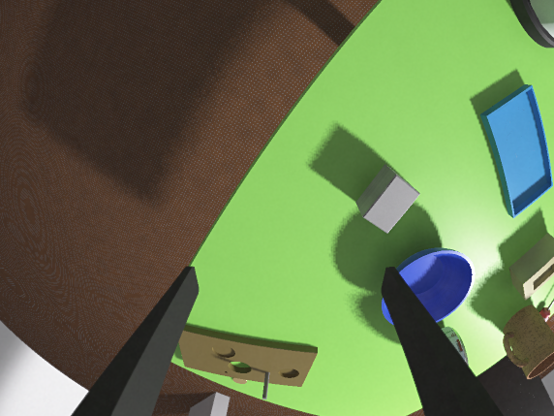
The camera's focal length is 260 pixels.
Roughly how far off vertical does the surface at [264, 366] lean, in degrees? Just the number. 90
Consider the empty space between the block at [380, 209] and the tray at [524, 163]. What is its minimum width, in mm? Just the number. 92
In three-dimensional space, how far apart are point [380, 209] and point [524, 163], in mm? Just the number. 175
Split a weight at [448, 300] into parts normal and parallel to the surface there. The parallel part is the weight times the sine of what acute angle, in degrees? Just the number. 61
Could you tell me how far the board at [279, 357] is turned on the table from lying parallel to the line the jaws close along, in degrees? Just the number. 9
